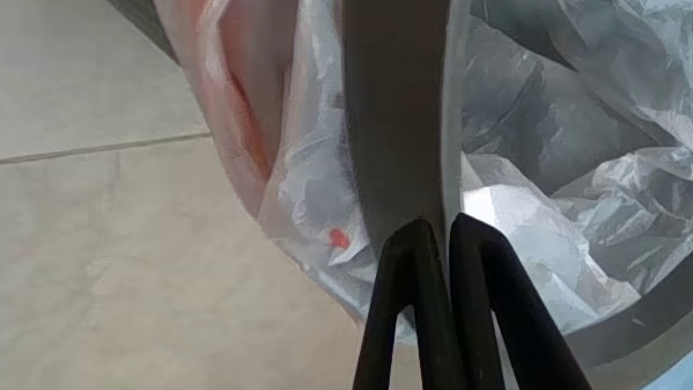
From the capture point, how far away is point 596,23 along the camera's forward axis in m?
0.306

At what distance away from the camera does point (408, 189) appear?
0.130m

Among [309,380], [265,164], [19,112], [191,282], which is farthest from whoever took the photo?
[309,380]

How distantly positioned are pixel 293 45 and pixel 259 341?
43.3cm

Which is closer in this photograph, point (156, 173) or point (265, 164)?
point (265, 164)

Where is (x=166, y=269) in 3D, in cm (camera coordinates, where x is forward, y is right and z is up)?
(47.4, -11.2, -4.6)

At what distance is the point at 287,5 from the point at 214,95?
22 millimetres

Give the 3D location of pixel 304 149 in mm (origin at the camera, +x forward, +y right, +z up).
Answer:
(138, -7, 8)

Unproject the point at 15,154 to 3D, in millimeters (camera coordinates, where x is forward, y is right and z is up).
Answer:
(399, -169, 20)

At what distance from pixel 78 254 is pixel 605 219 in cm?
29.7

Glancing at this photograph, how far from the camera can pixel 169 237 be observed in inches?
18.44

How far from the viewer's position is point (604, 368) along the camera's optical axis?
0.722ft

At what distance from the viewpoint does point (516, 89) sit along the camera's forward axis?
321 millimetres

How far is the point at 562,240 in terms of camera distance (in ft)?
0.717

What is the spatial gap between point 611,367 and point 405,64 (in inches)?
5.66

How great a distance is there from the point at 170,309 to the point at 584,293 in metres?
0.321

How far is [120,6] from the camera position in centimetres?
36.4

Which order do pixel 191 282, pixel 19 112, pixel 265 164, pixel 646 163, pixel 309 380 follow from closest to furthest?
1. pixel 265 164
2. pixel 646 163
3. pixel 19 112
4. pixel 191 282
5. pixel 309 380

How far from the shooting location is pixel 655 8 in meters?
0.296

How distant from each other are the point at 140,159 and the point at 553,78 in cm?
23.8

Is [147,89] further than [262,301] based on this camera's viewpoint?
No

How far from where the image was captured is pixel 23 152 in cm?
40.1

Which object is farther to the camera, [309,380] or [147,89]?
[309,380]
